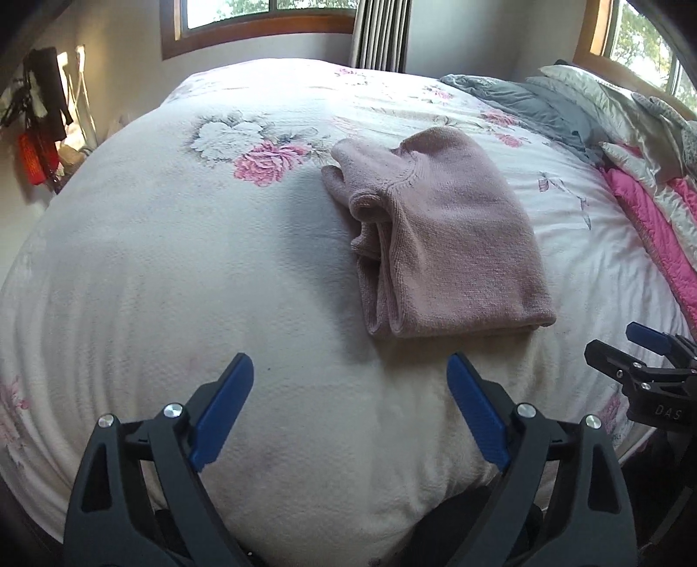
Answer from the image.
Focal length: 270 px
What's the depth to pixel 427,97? about 74.7 cm
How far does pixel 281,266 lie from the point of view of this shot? about 23.0 cm
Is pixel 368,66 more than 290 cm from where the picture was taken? no
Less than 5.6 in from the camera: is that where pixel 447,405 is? no
